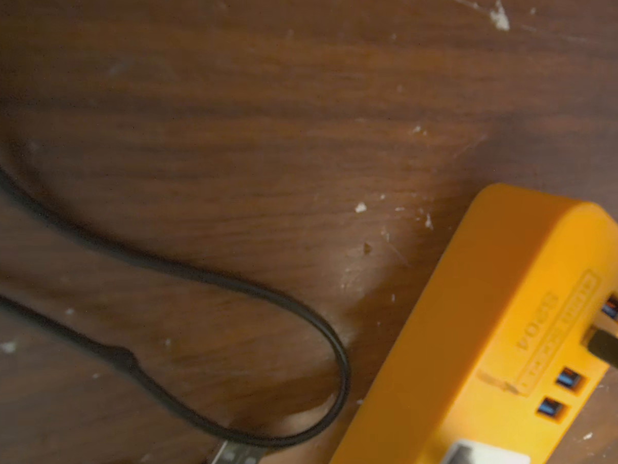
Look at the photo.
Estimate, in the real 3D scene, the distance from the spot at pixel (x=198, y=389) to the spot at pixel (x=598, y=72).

about 15 cm

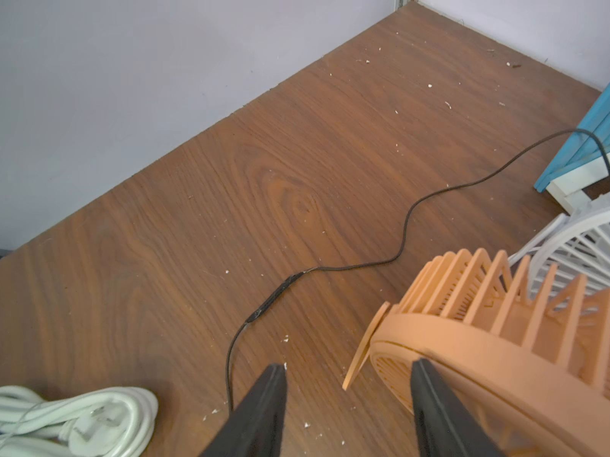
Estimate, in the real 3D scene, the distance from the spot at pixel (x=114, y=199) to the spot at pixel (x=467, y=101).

about 45 cm

